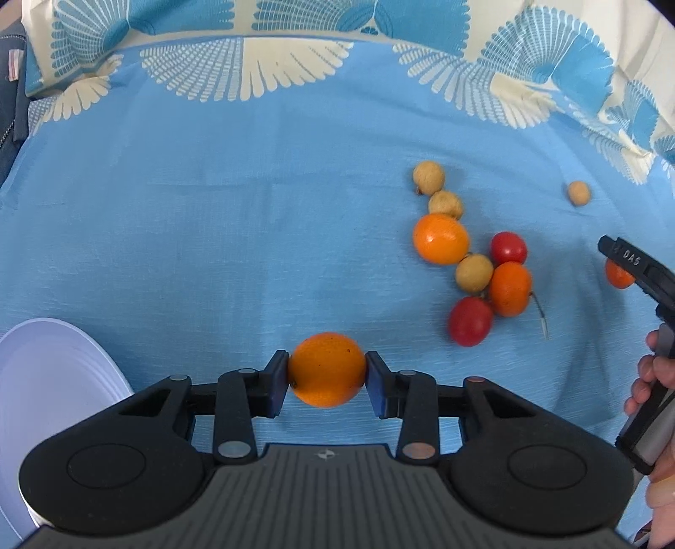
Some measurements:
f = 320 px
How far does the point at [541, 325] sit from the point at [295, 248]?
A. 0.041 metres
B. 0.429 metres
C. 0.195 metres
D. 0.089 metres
C
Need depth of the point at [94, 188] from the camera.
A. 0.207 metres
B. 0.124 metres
A
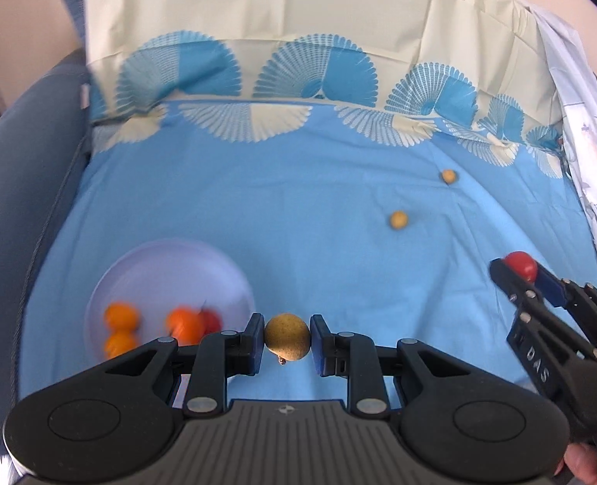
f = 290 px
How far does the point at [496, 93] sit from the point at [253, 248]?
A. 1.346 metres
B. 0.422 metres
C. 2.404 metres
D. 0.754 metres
D
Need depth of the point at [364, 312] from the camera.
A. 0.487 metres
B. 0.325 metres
B
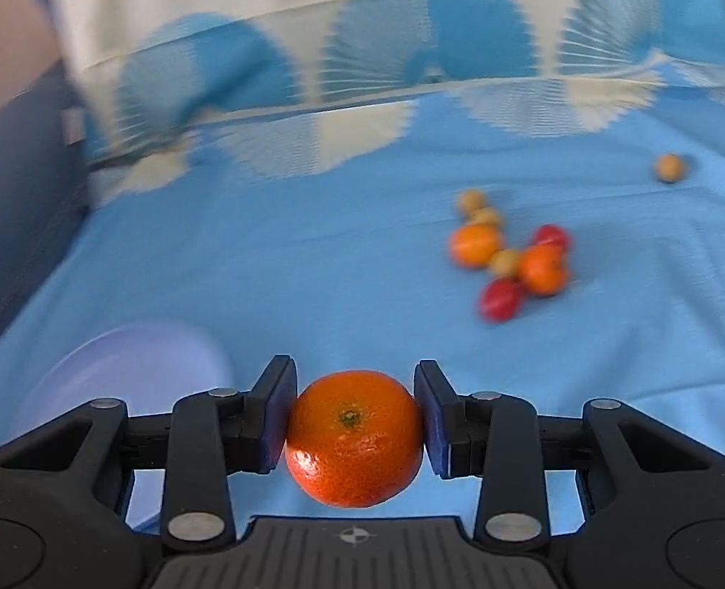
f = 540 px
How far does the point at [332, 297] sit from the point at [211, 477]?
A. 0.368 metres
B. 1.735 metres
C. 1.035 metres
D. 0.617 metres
A
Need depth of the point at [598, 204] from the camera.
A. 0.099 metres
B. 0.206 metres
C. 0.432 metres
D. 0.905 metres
C
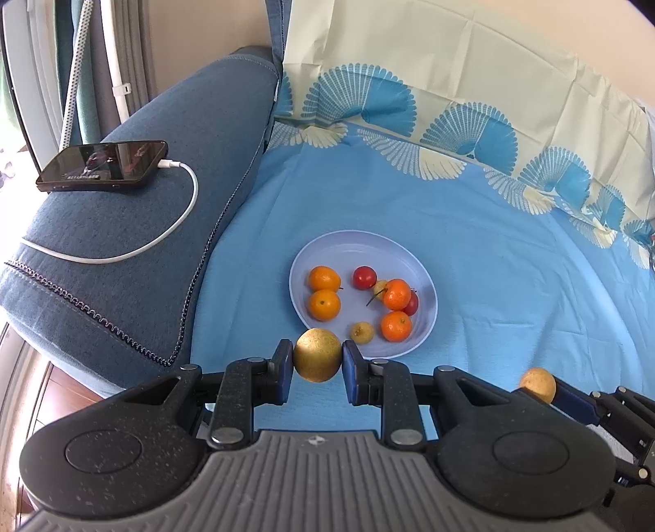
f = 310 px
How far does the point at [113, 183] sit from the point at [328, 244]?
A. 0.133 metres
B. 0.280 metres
B
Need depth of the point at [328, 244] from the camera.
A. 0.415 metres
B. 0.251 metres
A
